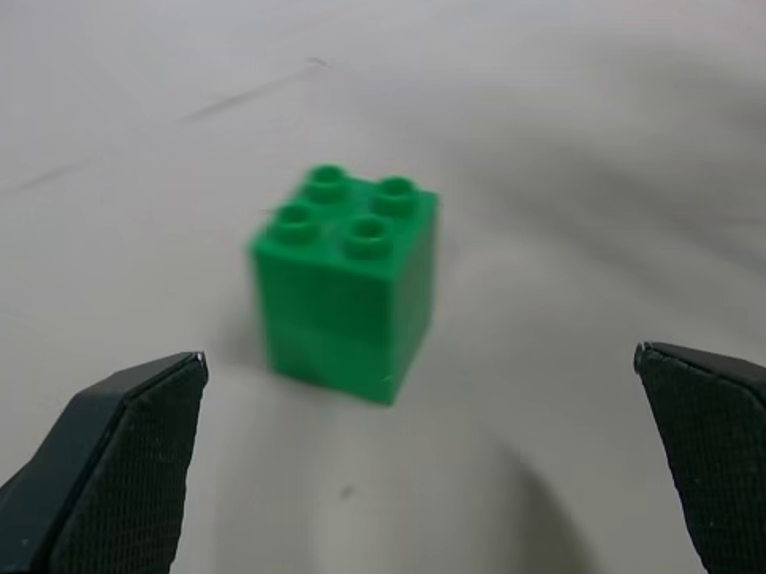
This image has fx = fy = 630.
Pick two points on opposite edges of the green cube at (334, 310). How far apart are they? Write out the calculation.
Real span ~ 4.6 cm
Edge pixels: (321, 385), (358, 178)
Span in the image = sqrt((358 - 321)**2 + (385 - 178)**2) = 210 px
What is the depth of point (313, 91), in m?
0.248
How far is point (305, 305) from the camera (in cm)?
12.5
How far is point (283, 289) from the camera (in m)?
0.124
